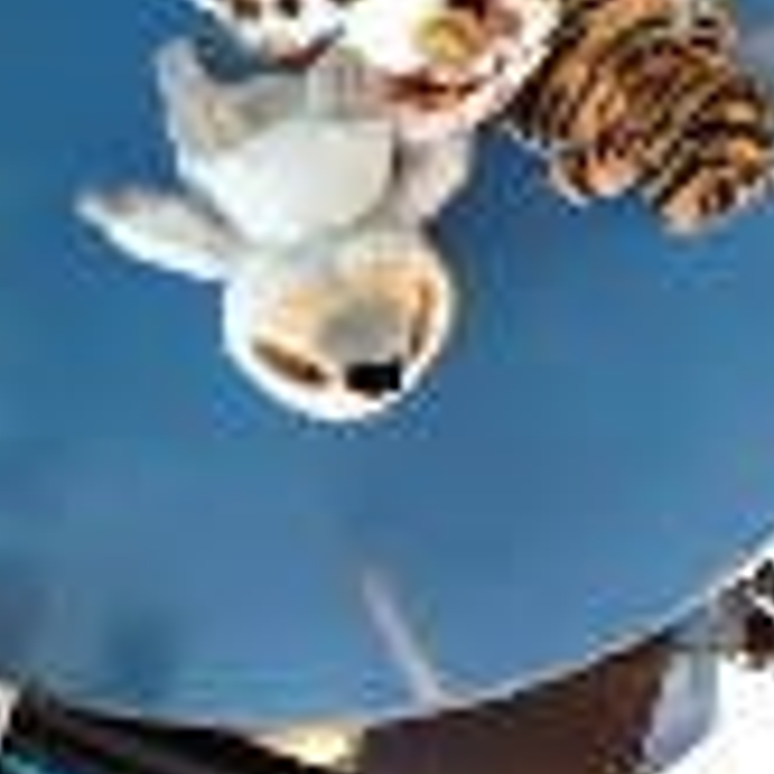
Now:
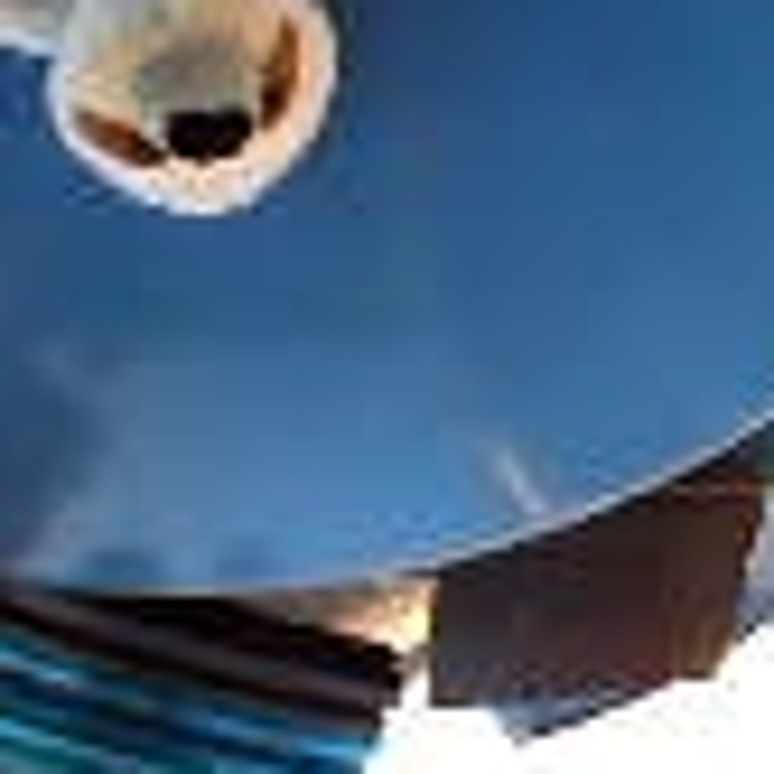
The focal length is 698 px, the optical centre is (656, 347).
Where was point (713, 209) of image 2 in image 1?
[685, 431]
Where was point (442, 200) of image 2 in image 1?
[487, 415]
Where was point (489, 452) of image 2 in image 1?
[495, 618]
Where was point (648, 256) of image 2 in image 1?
[633, 466]
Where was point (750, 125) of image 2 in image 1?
[719, 365]
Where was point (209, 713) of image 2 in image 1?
out of view
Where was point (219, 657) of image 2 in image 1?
out of view
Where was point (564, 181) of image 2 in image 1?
[579, 406]
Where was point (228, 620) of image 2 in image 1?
[226, 744]
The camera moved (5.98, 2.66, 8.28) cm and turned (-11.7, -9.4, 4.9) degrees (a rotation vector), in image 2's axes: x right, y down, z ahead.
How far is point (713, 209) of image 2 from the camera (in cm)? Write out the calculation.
In image 1: (685, 431)
Lens distortion: small
With the camera's turn undone = (685, 431) rotated by (11.7, 9.4, -4.9) degrees = (803, 280)
Parallax in x = 803 - 713 = 90 px
Pixels from centre = 803 - 656 = 147 px
Depth = (focal length × move right - pixels from centre × move ahead) / parallax = (698 × 5.98 - 147 × 8.28) / 90 = (4174.04 - 1217.16) / 90 = 2956.88 / 90 = 32.9 cm
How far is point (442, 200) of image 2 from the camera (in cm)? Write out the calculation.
In image 1: (487, 415)
Lens distortion: small
With the camera's turn undone = (487, 415) rotated by (11.7, 9.4, -4.9) degrees = (605, 281)
Parallax in x = 605 - 442 = 163 px
Pixels from centre = 605 - 656 = -51 px
Depth = (focal length × move right - pixels from centre × move ahead) / parallax = (698 × 5.98 - (-51) × 8.28) / 163 = (4174.04 - (-422.28)) / 163 = 4596.32 / 163 = 28.2 cm
